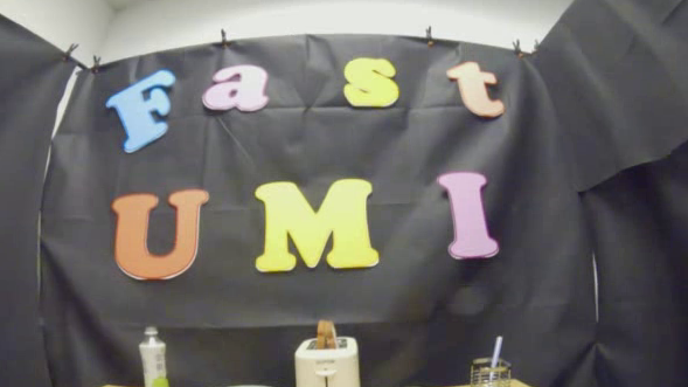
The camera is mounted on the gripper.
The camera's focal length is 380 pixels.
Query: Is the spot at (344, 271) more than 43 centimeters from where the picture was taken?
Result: Yes.
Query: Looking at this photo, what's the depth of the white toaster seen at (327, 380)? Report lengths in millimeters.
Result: 595 millimeters.
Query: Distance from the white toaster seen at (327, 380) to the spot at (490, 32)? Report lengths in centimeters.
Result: 164.8 centimeters.
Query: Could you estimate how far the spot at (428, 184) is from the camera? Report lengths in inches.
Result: 43.2 inches.
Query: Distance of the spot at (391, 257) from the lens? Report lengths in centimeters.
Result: 100.1 centimeters.
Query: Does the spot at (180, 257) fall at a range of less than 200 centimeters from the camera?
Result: Yes.
